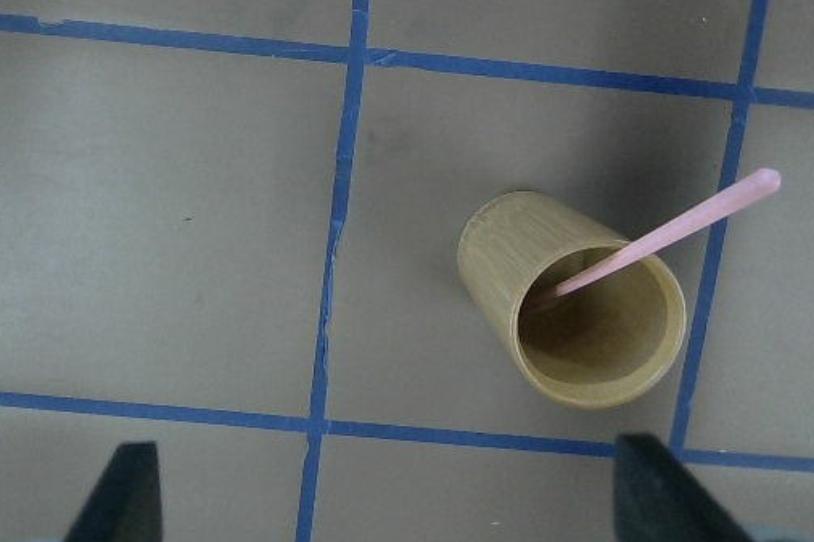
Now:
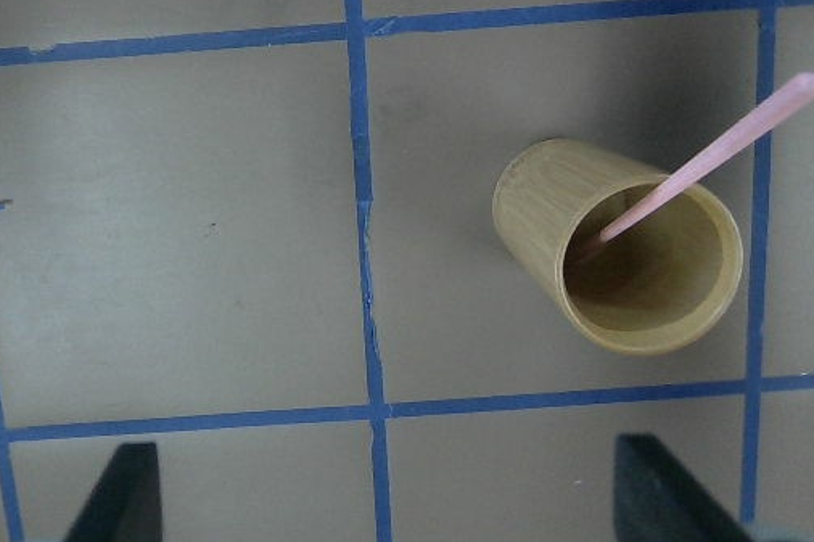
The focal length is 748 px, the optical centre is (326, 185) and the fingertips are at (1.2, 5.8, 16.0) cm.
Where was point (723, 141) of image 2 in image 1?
[684, 219]
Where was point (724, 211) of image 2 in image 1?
[675, 284]
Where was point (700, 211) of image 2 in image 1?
[653, 281]
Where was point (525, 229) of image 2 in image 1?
[487, 271]
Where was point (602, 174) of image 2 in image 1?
[568, 231]
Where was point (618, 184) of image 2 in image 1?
[581, 243]
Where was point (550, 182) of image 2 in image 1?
[518, 231]
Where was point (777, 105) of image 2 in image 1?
[739, 193]
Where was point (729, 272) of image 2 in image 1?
[670, 342]
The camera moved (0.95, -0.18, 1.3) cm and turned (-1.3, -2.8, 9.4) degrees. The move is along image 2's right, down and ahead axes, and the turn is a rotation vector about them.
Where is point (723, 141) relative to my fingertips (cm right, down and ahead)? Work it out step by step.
Match in image 1: (684, 219)
Lens distortion: small
Without the rotation = (684, 219) rotated by (1.3, 2.8, -9.4) degrees = (729, 139)
Disparity in x = 729 - 723 = 6 px, too small to triangulate
Depth ~ 26.7 cm
Right of the camera = (x - centre x) * depth / focal length = (723 - 326) * 26.7 / 748 = 14.2 cm
Down from the camera = (y - centre y) * depth / focal length = (141 - 185) * 26.7 / 748 = -1.6 cm
Offset = (right, down, depth) - fingertips = (14.2, -1.6, 26.7) - (1.2, 5.8, 16.0) = (13.0, -7.4, 10.7) cm
Would the fingertips close on that exact spot? no
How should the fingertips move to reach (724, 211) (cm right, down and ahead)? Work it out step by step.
Match in image 1: (675, 284)
Lens distortion: small
Without the rotation = (675, 284) rotated by (1.3, 2.8, -9.4) degrees = (730, 206)
Disparity in x = 730 - 724 = 6 px, too small to triangulate
Depth ~ 32.2 cm
Right of the camera = (x - centre x) * depth / focal length = (724 - 326) * 32.2 / 748 = 17.1 cm
Down from the camera = (y - centre y) * depth / focal length = (211 - 185) * 32.2 / 748 = 1.1 cm
Offset = (right, down, depth) - fingertips = (17.1, 1.1, 32.2) - (1.2, 5.8, 16.0) = (15.9, -4.7, 16.2) cm
Would the fingertips close on that exact spot? no
